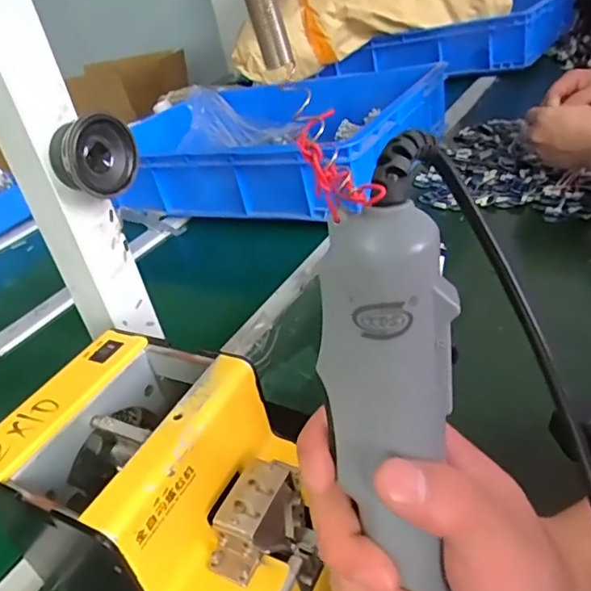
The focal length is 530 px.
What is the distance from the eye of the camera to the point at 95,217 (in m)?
0.372

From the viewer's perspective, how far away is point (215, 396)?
29.7 cm

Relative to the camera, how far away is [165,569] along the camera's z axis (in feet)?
0.873

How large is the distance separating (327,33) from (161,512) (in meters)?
1.312

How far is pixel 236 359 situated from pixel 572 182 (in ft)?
1.940

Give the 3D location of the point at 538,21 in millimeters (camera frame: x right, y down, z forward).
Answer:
(561, -635, 1244)

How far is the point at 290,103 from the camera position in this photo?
1.296 m

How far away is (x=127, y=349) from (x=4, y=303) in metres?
0.898

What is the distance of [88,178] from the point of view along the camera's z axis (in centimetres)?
33.4

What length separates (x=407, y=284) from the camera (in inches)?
6.19

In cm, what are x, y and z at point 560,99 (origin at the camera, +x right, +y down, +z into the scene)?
(37.5, -27.8, 76.3)

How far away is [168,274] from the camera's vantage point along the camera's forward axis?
987 millimetres

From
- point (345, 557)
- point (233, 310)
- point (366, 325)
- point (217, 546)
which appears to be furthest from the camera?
point (233, 310)

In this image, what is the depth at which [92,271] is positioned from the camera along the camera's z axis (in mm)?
379

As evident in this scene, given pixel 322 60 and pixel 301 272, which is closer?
pixel 301 272

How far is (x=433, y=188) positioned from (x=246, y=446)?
0.592 meters

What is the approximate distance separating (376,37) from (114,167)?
3.938ft

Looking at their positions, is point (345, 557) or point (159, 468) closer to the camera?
point (345, 557)

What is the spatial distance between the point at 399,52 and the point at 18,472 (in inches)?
52.44

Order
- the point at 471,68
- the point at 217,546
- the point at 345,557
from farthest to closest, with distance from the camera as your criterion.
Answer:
1. the point at 471,68
2. the point at 217,546
3. the point at 345,557

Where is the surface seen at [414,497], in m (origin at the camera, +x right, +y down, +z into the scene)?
(0.037, 0.063, 0.165)

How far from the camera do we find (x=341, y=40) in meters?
1.354

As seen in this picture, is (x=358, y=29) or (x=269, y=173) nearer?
(x=269, y=173)
